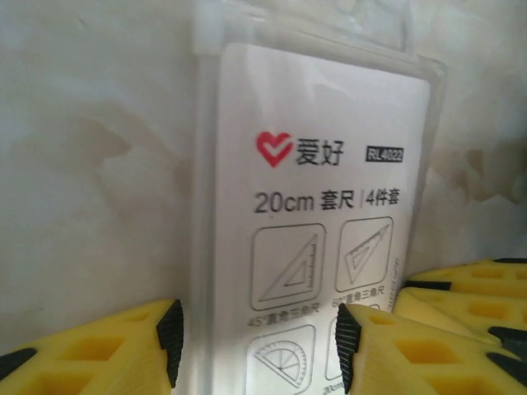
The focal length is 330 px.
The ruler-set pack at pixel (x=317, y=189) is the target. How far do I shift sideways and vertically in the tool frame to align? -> 2 centimetres right and 3 centimetres up
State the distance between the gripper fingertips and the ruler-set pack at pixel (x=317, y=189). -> about 4 centimetres
